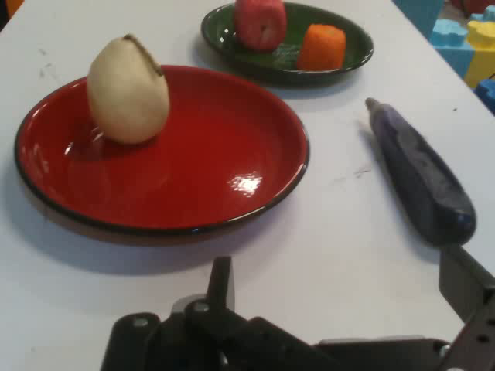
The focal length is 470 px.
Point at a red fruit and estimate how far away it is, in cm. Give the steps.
Location: (260, 19)
Edge pixels: (235, 25), (286, 25)
Span in the image = 286 - 235 = 51 px
True span ≈ 6.7 cm
Depth = focal length · true span / span in the image = 470 · 6.7 / 51 = 61.7 cm
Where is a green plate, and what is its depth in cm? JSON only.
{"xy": [271, 69], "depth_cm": 52.6}
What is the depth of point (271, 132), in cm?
45.2
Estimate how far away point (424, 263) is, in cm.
36.8
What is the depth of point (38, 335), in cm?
28.7
